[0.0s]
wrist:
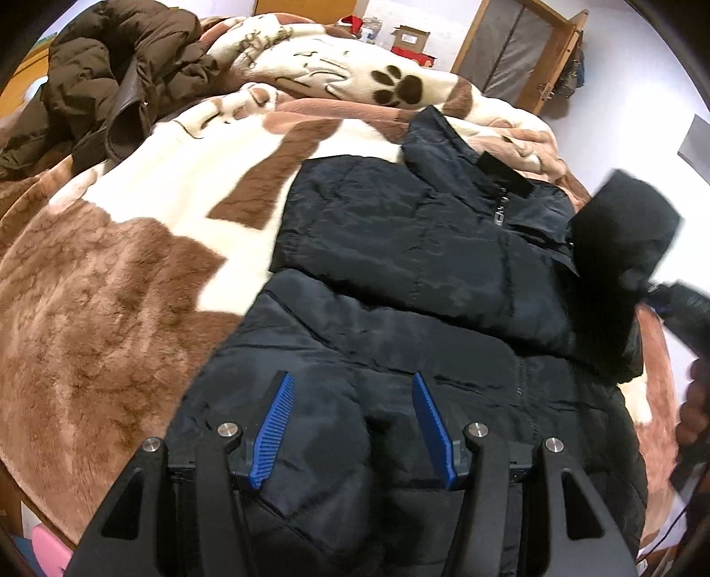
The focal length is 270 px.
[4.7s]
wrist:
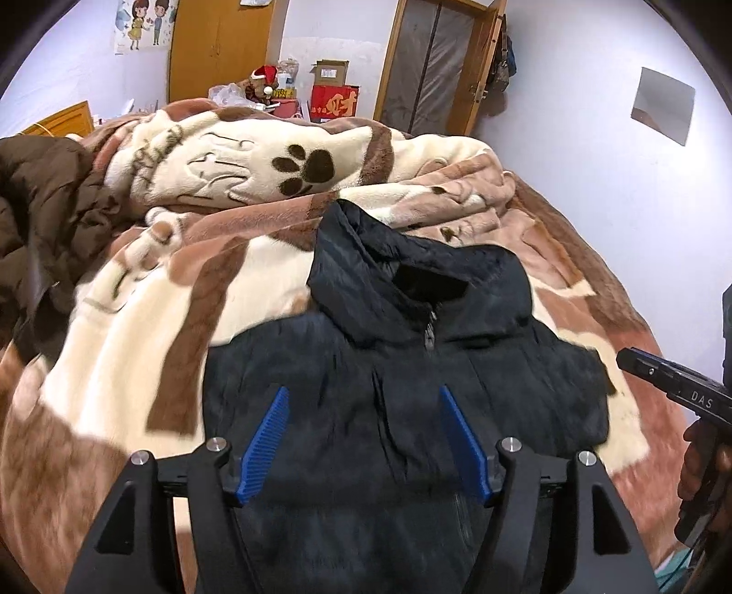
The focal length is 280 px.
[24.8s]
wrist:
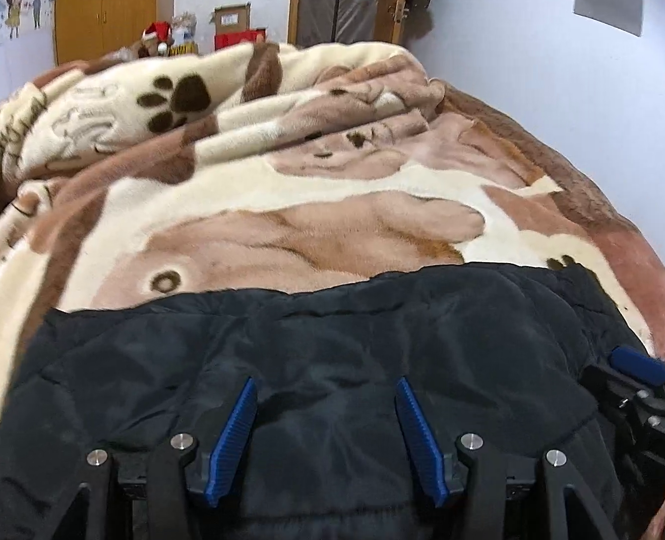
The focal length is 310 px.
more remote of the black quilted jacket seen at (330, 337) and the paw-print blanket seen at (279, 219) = the paw-print blanket
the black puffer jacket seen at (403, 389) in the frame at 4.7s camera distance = 26.8cm
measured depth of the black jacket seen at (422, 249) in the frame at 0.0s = 22.7cm
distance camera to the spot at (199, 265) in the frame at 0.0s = 21.3cm
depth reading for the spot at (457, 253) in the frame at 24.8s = 30.5cm
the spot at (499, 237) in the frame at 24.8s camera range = 33.9cm
